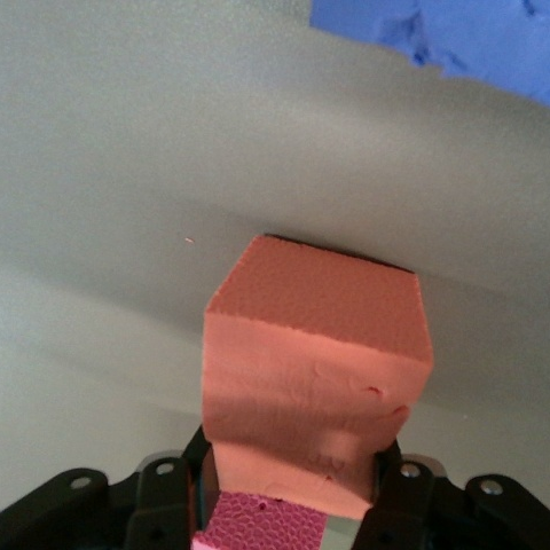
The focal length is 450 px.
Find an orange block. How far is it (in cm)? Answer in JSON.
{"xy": [319, 350], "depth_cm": 10.7}
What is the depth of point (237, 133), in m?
0.145
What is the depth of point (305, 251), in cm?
15.2
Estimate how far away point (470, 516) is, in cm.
10.5
